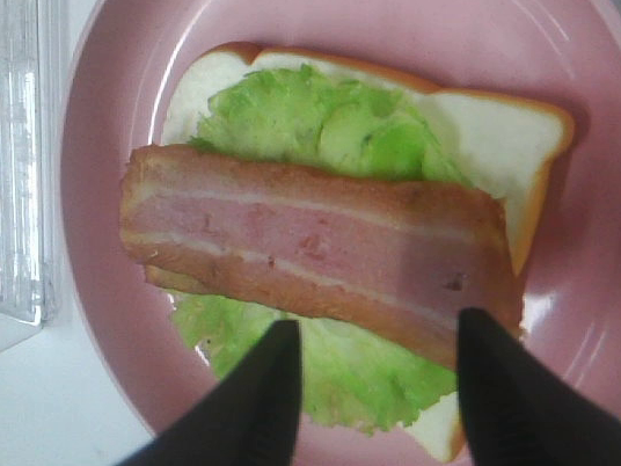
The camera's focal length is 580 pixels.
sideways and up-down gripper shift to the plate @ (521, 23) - 4.3 cm to the right; 6.2 cm up
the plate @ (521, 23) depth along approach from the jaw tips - 6.3 cm
